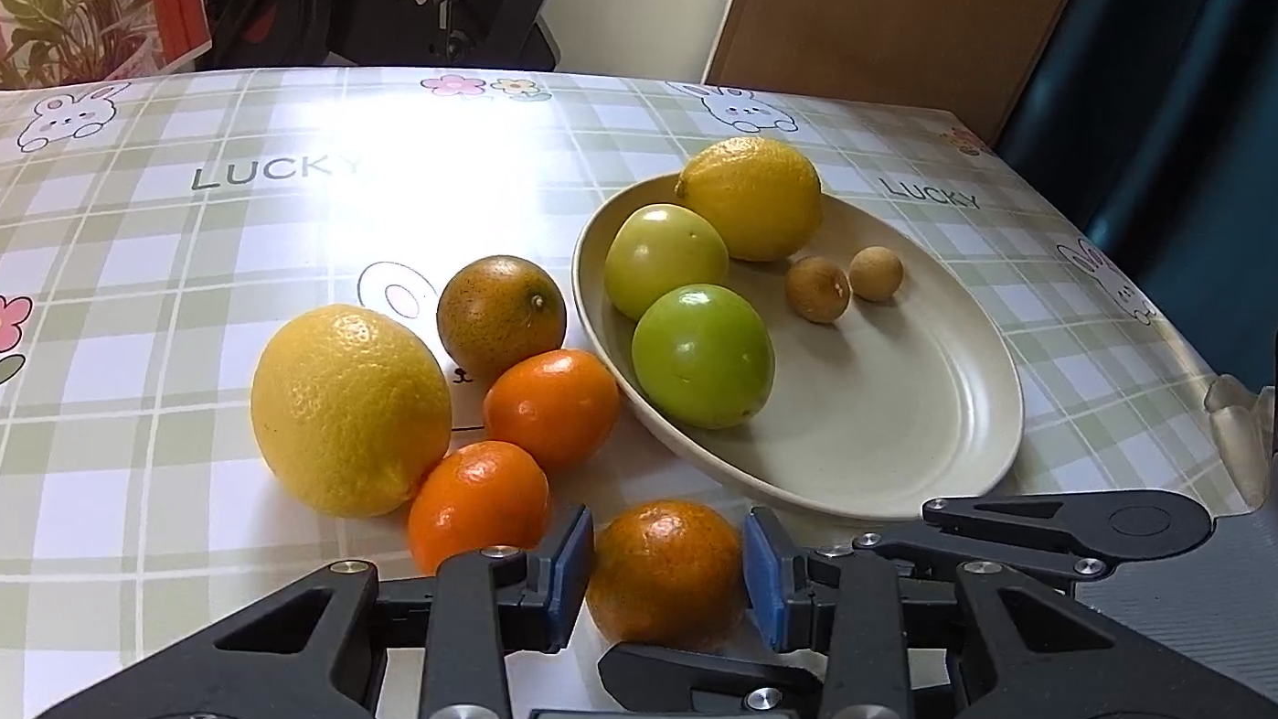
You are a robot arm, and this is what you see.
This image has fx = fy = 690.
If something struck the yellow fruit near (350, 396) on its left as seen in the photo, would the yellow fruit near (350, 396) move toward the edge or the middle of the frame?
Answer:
The middle.
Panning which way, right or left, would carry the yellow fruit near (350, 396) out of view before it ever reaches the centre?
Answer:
Right.
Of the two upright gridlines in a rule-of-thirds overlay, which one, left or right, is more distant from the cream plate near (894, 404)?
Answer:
Left.
